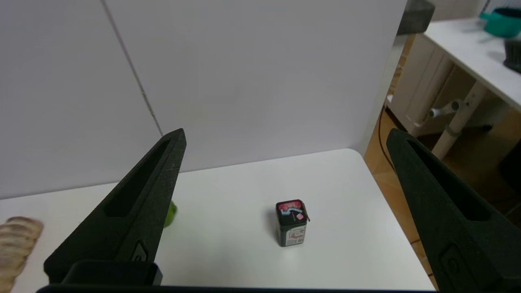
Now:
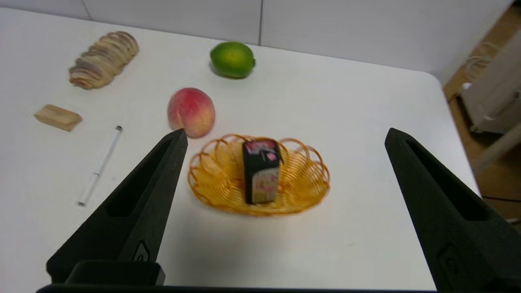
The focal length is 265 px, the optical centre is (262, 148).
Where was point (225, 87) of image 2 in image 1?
hidden
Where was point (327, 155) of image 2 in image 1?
out of view
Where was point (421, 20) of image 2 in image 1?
[321, 112]
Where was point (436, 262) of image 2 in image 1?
on the gripper
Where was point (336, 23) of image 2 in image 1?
[245, 136]
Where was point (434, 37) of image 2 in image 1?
[339, 120]
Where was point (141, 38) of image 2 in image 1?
[44, 207]
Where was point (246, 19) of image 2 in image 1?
hidden
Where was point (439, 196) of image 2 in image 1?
on the gripper
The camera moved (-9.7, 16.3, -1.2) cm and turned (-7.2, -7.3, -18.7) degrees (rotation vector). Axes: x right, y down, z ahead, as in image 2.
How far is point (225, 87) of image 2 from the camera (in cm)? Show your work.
In image 1: hidden, so can't triangulate
Depth by eye ~ 51.0 cm
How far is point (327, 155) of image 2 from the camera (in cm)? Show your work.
In image 1: out of view, so can't triangulate
Depth by eye ~ 43.2 cm
